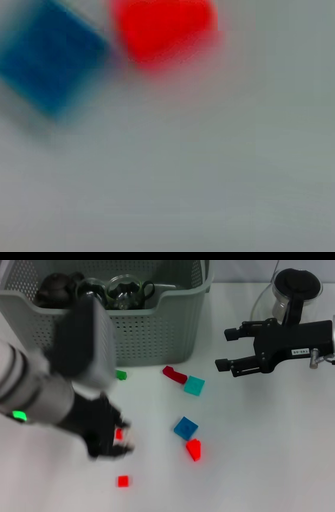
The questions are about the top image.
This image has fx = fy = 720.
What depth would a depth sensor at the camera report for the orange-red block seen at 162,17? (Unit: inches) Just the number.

9.9

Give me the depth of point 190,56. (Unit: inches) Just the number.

10.4

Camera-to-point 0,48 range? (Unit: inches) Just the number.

10.0

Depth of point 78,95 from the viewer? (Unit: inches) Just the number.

10.0

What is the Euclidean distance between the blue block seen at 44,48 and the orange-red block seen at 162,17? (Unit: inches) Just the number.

1.7

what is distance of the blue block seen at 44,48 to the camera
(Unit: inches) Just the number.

9.9

